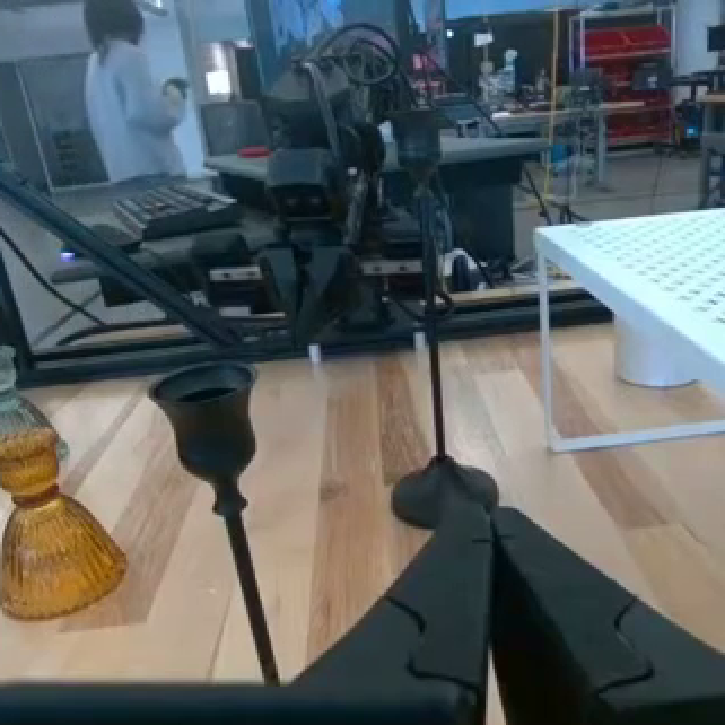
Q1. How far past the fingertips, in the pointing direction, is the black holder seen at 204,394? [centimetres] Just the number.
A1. 10.6

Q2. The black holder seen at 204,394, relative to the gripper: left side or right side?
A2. left

